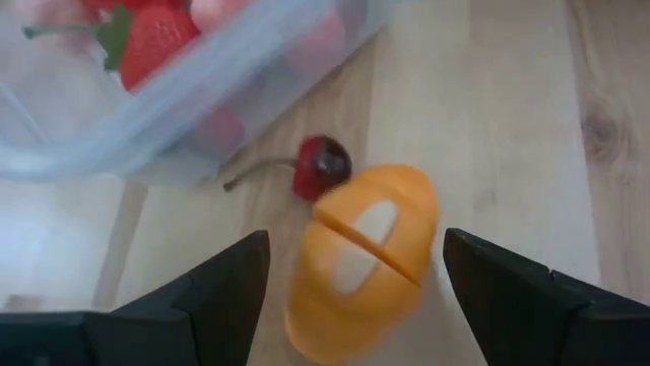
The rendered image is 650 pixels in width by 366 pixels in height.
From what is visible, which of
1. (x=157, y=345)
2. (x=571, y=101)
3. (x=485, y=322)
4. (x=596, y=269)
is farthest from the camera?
(x=571, y=101)

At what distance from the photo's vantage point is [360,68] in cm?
15.2

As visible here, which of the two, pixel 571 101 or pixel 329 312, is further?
pixel 571 101

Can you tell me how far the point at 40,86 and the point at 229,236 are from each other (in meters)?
0.128

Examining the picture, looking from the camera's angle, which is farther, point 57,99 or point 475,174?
point 57,99

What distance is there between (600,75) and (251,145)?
15.4 centimetres

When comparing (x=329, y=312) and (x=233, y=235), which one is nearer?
(x=329, y=312)

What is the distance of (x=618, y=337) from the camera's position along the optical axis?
5.0 cm

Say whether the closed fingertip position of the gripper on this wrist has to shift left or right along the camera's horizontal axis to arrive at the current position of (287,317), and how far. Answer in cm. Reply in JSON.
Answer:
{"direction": "left", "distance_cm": 2.3}

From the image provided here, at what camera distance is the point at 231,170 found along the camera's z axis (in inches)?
5.48

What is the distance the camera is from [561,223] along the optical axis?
123 mm

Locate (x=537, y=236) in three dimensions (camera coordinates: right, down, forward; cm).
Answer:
(7.8, 1.9, 12.2)

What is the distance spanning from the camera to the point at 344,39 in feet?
0.447

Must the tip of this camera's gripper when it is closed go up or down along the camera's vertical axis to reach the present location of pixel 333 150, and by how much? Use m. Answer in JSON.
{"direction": "up", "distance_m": 0.031}

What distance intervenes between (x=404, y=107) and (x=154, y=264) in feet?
0.394

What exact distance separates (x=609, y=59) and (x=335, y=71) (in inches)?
4.74

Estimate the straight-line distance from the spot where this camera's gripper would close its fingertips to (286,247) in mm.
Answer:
32

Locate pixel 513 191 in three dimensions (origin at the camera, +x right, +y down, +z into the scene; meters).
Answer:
(0.072, 0.002, 0.128)

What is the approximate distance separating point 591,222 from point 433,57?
0.303ft

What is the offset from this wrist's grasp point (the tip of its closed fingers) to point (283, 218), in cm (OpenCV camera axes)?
(-2.7, -0.6, 2.2)

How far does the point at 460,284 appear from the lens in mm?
95

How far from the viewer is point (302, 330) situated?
0.331 feet

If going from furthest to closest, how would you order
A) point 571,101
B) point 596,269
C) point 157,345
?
point 571,101
point 596,269
point 157,345

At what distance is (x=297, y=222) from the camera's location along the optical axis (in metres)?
0.130

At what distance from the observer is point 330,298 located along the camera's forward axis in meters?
0.093

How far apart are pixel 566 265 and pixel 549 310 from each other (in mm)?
70

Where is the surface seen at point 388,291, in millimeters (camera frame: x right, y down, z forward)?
(17, 29, 92)
